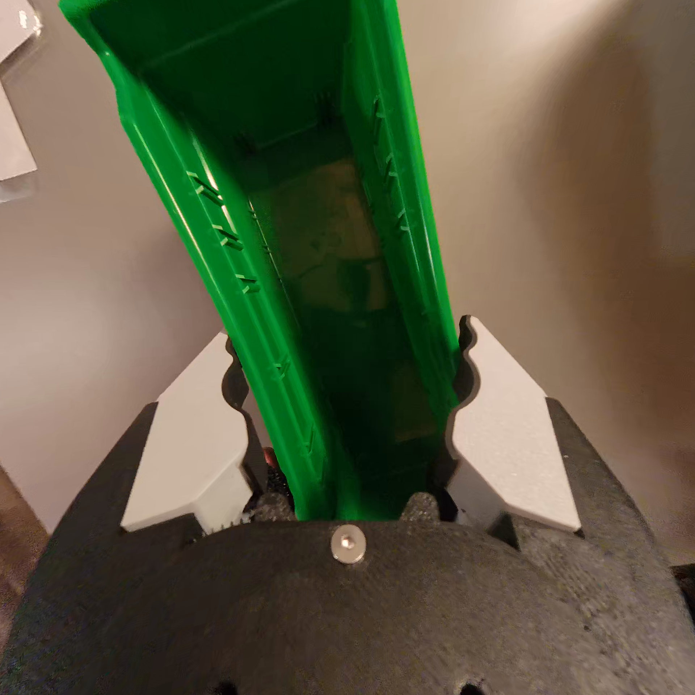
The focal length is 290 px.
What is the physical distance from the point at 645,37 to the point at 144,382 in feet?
1.35

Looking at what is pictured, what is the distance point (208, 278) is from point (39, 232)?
230mm

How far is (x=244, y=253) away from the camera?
15.2cm

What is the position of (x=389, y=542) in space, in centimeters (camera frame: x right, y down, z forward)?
(0.7, 3.4, 5.0)

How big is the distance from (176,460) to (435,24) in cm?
25.8

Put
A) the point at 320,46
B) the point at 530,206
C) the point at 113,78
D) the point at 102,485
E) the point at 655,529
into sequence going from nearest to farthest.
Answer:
the point at 102,485
the point at 113,78
the point at 320,46
the point at 530,206
the point at 655,529

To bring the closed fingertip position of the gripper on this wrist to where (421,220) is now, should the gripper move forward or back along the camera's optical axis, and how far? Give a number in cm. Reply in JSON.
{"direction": "back", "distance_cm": 4.0}

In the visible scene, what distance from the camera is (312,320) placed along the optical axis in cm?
20.8

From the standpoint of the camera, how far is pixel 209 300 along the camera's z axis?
0.23 meters

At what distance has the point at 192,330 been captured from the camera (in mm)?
239

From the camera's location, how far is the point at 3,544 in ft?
5.35

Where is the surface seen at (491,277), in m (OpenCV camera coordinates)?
(0.100, -0.049, 0.204)

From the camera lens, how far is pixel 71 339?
0.829 ft

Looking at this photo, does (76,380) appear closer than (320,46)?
No

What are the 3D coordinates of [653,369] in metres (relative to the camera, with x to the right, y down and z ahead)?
(0.216, 0.015, 0.206)

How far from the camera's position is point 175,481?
6.4 cm

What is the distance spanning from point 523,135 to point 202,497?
0.25m

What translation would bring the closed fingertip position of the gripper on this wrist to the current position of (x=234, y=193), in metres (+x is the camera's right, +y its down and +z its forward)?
(-0.065, -0.072, 0.015)

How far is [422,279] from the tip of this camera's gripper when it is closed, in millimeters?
43

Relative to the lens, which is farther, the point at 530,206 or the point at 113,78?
the point at 530,206

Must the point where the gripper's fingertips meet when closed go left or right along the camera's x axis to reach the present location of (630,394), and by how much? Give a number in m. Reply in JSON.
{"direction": "right", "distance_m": 0.206}

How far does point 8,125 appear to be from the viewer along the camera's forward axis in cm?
21.2

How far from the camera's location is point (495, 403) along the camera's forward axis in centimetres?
8.3

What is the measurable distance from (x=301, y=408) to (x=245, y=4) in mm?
168

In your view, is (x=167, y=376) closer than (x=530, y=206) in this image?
No

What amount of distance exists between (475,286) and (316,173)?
131mm

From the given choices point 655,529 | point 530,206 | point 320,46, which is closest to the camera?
point 320,46
